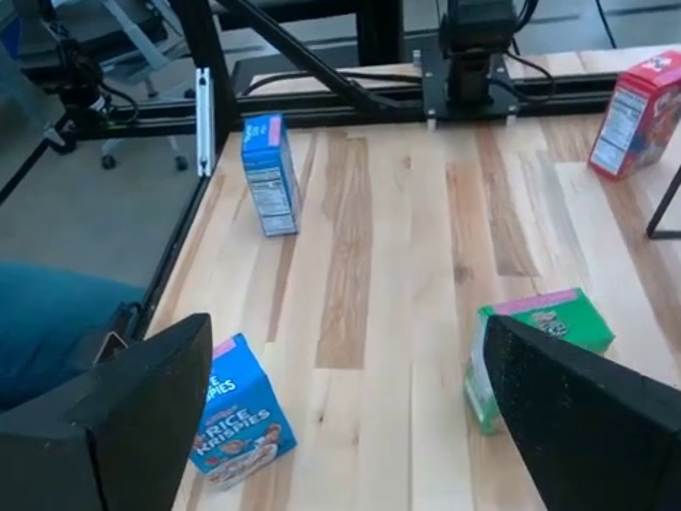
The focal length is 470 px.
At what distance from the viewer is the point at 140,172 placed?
7.040 ft

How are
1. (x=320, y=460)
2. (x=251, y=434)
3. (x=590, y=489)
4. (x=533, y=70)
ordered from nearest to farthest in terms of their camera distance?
1. (x=590, y=489)
2. (x=251, y=434)
3. (x=320, y=460)
4. (x=533, y=70)

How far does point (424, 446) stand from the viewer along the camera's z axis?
0.39m

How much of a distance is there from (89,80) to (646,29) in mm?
2917

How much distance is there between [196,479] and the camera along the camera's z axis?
0.38m

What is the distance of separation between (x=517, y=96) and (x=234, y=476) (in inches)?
23.50

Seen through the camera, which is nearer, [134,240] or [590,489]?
[590,489]

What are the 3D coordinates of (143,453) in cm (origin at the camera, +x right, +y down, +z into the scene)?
(-3.0, 3.1, 7.0)

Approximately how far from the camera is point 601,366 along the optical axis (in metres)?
0.08

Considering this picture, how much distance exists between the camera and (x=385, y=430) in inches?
15.76

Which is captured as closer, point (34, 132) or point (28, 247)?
point (28, 247)

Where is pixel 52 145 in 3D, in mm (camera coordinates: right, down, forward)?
(-1518, -579, 2368)

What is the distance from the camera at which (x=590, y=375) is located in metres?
0.08

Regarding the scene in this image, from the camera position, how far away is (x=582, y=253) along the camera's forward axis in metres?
0.51

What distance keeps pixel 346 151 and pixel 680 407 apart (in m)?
0.63

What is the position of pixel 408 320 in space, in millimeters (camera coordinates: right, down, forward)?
(67, 64, 474)

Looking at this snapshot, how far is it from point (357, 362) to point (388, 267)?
12.0 cm

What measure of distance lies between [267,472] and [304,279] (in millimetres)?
207

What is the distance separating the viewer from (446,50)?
0.64 metres

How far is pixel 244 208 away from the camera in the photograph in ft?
2.01

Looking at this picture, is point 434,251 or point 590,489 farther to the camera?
point 434,251

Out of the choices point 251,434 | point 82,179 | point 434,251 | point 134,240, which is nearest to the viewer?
point 251,434

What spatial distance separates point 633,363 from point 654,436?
421 millimetres
